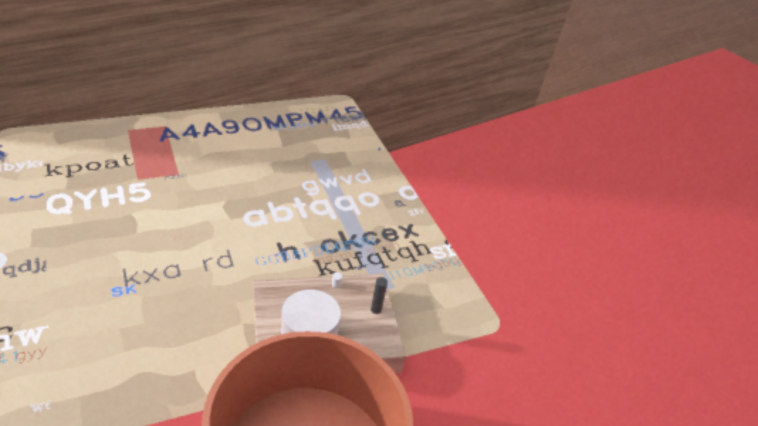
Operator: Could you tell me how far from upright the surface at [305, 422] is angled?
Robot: 90°.
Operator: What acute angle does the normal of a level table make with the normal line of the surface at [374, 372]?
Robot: 89°.
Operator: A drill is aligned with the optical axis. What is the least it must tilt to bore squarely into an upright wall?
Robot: 41°.
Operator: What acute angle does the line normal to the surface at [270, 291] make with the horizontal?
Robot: 90°.
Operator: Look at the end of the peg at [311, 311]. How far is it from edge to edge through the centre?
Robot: 1.7 in.
